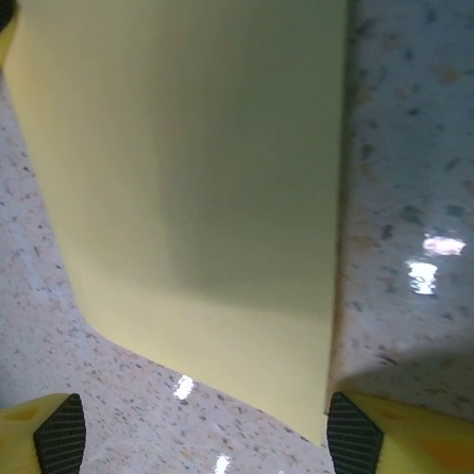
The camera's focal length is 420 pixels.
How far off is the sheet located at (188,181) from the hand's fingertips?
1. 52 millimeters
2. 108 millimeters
1. 52 millimeters
